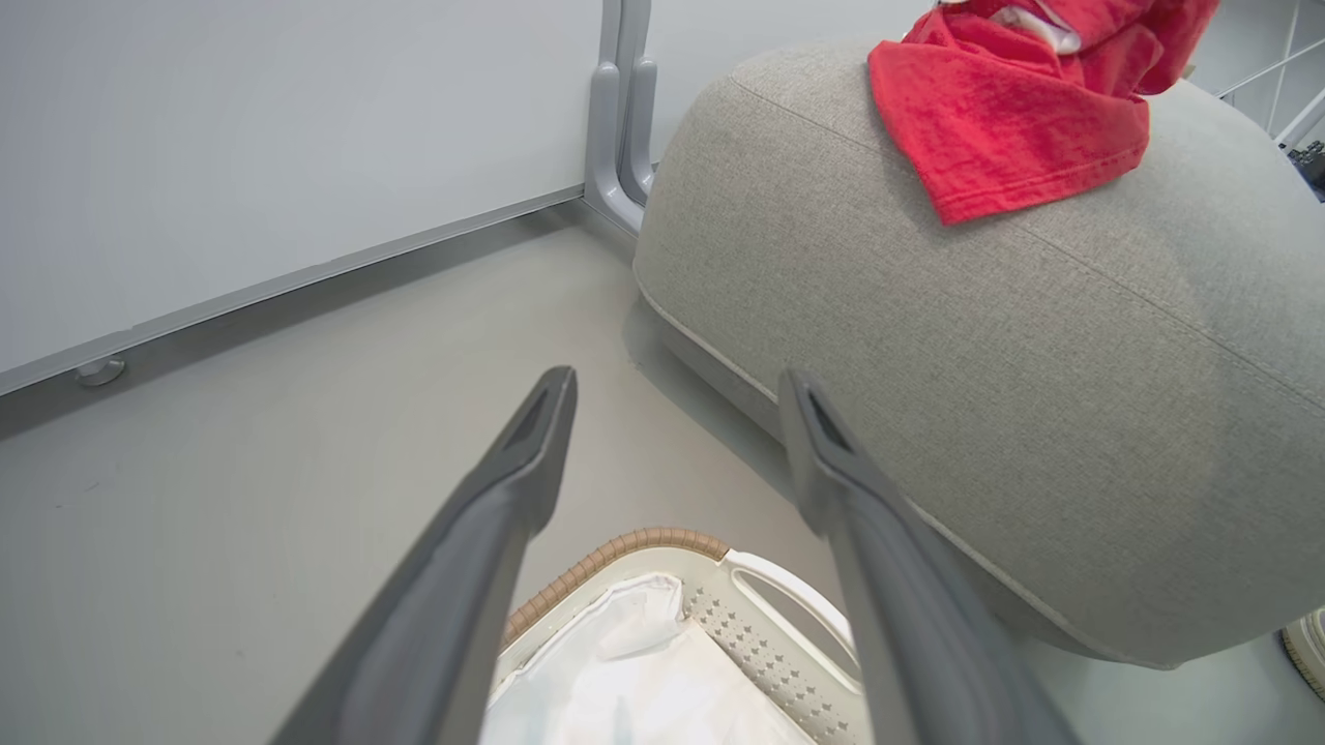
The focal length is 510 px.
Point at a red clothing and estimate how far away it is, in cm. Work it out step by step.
Pixel: (1014, 136)
Opposite edges: (885, 127), (1185, 62)
Size in pixels = √((1185 - 885)² + (127 - 62)²) = 307 px
Real size ≈ 18.1 cm
Depth = focal length · real size / size in pixels = 510 · 18.1 / 307 = 30.1 cm
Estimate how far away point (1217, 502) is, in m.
0.250
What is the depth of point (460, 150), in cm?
52.0
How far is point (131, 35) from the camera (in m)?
0.293
